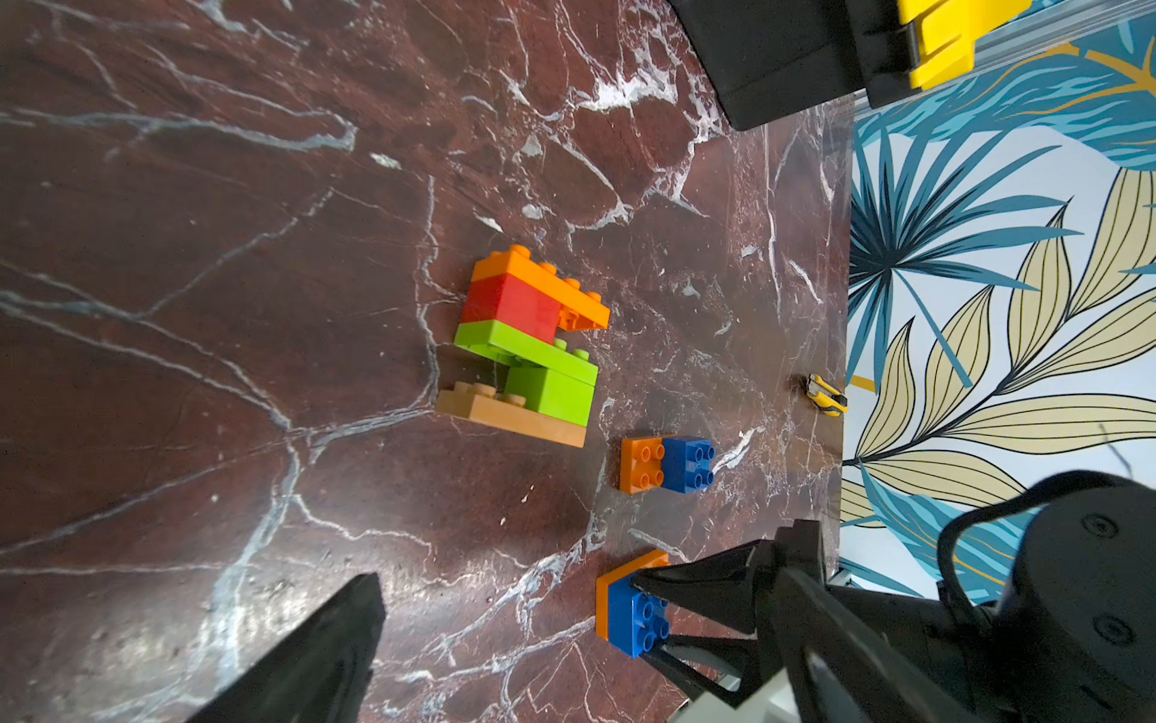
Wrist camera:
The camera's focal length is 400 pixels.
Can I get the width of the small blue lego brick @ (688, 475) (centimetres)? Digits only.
3.5
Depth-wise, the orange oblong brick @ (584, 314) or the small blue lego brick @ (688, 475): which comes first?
orange oblong brick
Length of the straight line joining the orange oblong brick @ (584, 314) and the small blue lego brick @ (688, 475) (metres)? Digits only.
0.135
